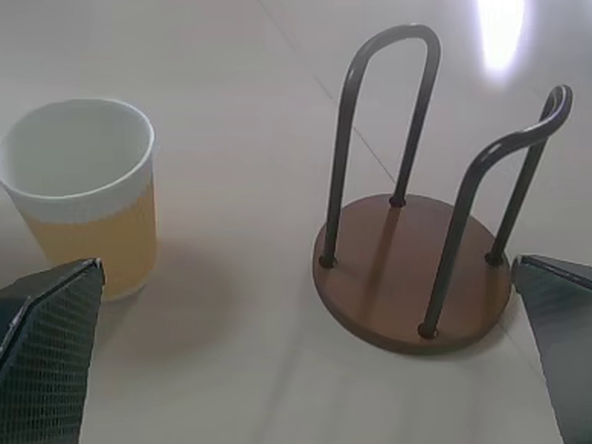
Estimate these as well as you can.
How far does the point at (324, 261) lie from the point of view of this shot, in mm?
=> The camera is 322mm from the point at (324, 261).
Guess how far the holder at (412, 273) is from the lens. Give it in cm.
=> I'd estimate 32.6cm.
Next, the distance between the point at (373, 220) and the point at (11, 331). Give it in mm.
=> roughly 294mm
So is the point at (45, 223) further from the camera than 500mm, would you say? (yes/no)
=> no
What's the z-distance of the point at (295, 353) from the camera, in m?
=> I'd say 0.296m.
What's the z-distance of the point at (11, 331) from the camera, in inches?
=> I'd say 2.7in.
